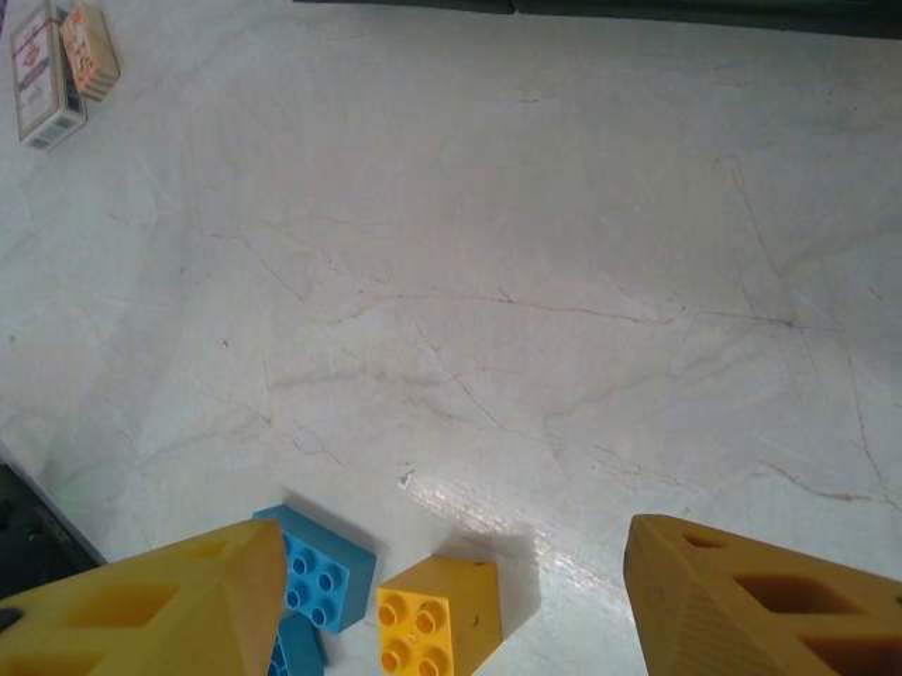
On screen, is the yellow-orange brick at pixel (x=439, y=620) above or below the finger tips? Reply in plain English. The yellow-orange brick at pixel (x=439, y=620) appears below the finger tips in the image.
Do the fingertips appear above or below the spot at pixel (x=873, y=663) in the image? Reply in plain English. The fingertips appear above the spot at pixel (x=873, y=663) in the image.
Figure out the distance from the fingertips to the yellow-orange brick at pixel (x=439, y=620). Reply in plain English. Around 11.4 cm to the yellow-orange brick at pixel (x=439, y=620).
